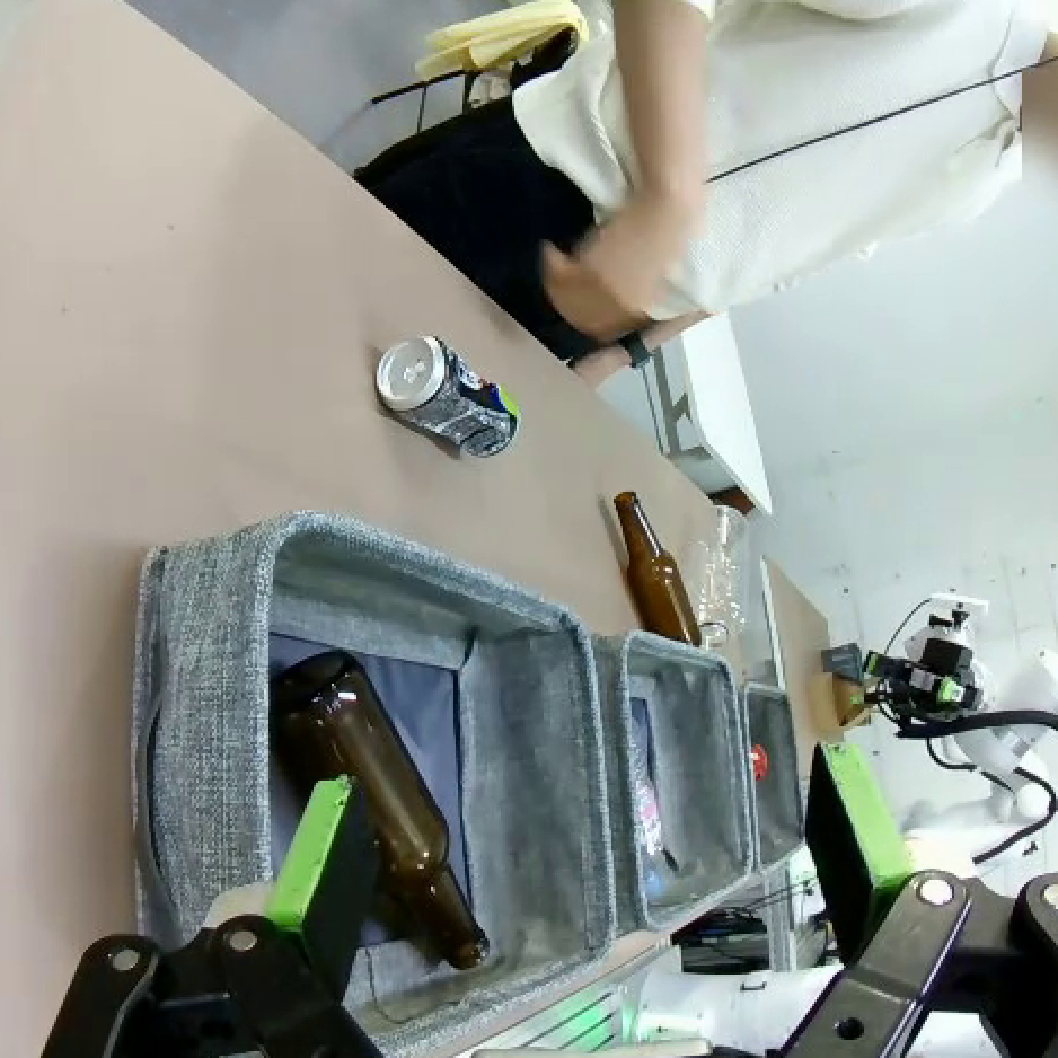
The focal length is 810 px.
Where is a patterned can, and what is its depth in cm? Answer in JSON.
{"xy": [429, 386], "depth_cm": 50.1}
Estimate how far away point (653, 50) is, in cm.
55.2
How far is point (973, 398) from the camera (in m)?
3.175
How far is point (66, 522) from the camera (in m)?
0.304
